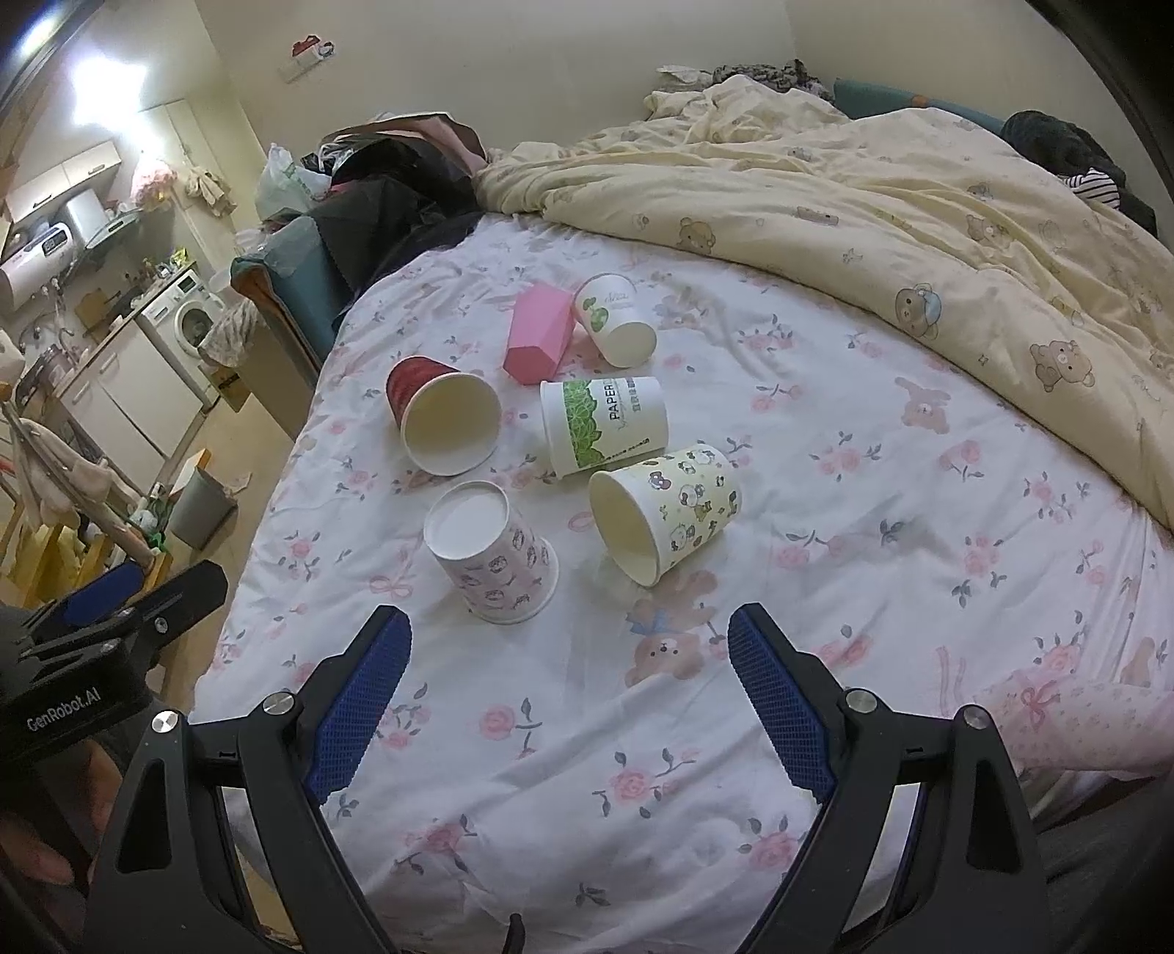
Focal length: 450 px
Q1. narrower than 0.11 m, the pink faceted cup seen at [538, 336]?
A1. Yes.

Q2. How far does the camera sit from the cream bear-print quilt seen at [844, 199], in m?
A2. 0.410 m.

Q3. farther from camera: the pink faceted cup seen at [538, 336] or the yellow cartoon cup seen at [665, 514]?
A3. The pink faceted cup.

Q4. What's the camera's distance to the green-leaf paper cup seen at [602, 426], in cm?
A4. 29.9 cm.

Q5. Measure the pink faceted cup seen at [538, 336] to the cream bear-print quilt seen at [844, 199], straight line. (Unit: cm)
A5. 44.7 cm.

